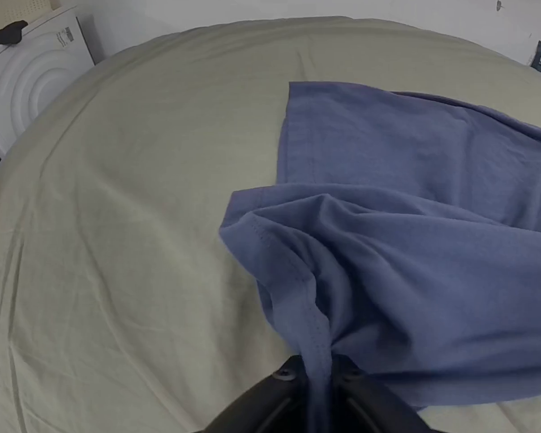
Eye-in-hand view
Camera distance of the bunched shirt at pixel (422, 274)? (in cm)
Approx. 11.6 cm.
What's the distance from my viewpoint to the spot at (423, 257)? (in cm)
Approx. 12.0 cm.
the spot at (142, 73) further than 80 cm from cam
No.
